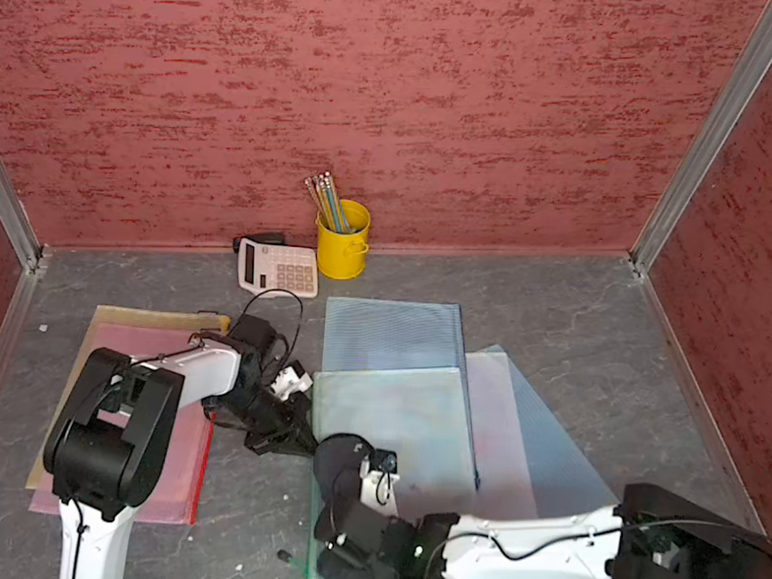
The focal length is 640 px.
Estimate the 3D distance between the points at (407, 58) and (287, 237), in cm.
41.8
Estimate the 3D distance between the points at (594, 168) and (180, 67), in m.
0.710
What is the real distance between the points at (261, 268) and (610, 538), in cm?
79.4
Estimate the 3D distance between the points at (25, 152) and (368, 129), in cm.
58.3
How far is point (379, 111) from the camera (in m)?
1.018
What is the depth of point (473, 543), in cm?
59.2
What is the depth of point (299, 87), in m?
0.990
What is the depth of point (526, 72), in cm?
97.3
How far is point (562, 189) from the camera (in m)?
1.147
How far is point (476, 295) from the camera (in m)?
1.176
